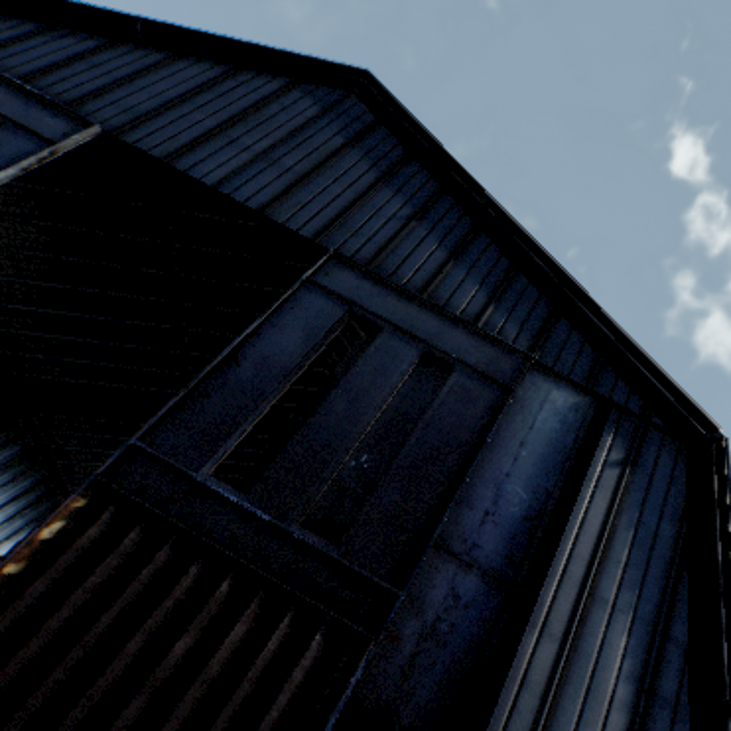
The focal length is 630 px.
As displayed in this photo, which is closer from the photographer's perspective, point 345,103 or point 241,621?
point 241,621

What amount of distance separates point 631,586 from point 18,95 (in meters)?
15.5

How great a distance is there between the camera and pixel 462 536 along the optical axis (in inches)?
381

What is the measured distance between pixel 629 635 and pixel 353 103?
14240 mm

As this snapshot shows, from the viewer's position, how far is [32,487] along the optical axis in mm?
35014

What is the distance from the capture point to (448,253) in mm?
13888

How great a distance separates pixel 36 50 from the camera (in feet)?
53.1

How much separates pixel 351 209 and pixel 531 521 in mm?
7959

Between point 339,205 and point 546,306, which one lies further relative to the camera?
point 339,205

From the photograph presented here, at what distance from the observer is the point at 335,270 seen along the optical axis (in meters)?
12.8

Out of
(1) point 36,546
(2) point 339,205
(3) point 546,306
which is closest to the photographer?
(1) point 36,546

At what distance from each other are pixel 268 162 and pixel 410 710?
11652 mm

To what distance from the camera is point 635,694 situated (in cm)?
844

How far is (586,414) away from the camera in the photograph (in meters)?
11.5

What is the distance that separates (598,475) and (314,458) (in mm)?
4984

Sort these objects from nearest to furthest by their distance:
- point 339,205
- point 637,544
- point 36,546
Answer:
1. point 36,546
2. point 637,544
3. point 339,205

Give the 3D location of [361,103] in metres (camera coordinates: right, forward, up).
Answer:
(0.01, 17.10, 6.85)

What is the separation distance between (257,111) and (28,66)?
16.0 ft

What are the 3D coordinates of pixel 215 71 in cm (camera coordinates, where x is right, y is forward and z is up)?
(-358, 1687, 728)

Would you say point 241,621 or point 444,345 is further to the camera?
point 444,345

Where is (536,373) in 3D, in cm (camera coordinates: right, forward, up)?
(339, 1201, -16)

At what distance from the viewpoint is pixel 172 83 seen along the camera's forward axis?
1624cm

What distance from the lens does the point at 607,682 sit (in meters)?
8.51
